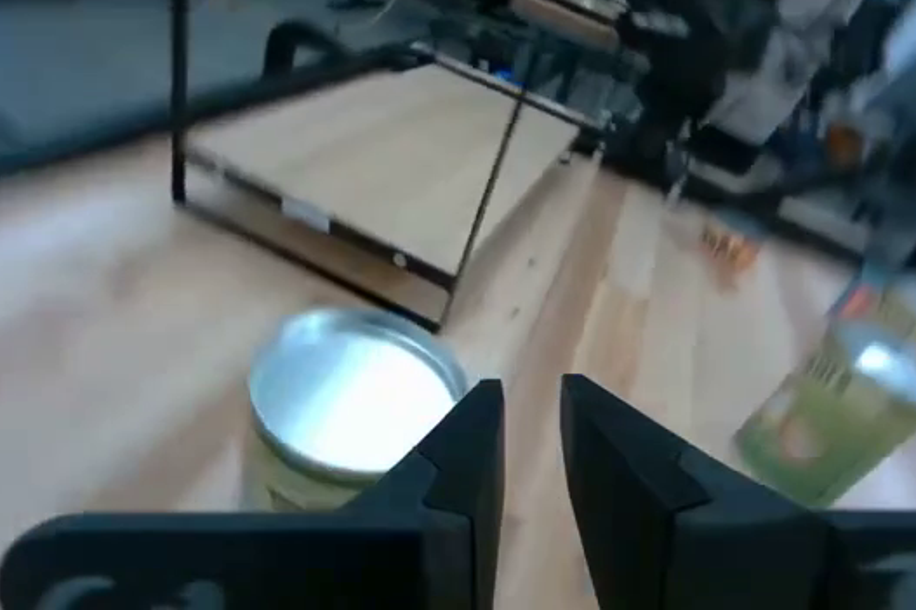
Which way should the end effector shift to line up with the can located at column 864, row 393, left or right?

Right.

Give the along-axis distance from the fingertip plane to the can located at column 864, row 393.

About 16.0 cm.

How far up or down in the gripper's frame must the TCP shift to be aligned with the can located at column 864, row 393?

Down: 8.7 cm.

